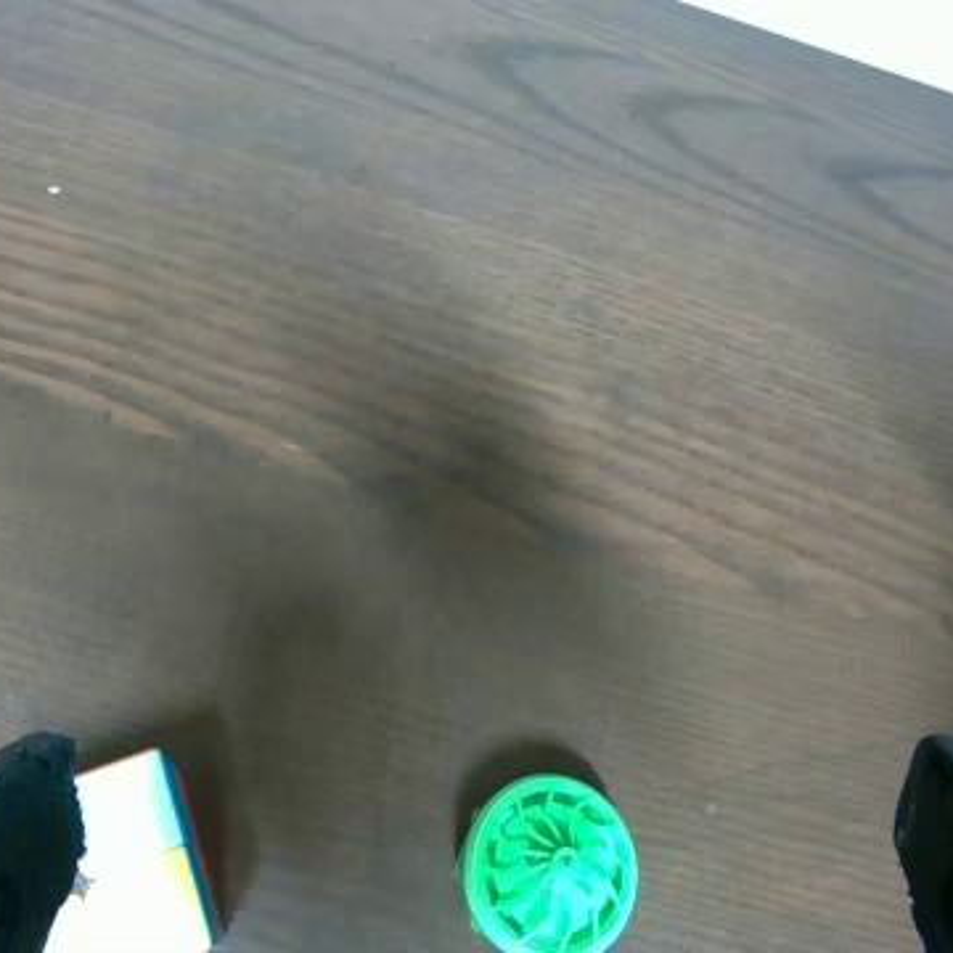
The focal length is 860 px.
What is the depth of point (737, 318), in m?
0.39
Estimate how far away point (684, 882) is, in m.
0.28
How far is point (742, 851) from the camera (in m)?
0.29
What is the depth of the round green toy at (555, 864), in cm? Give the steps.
Real size ≈ 5.3 cm
Edges: (459, 864), (636, 864)
Apparent size = 636 − 459 = 177 px
Depth = focal length × real size ÷ apparent size = 860 × 5.3 ÷ 177 = 25.8 cm
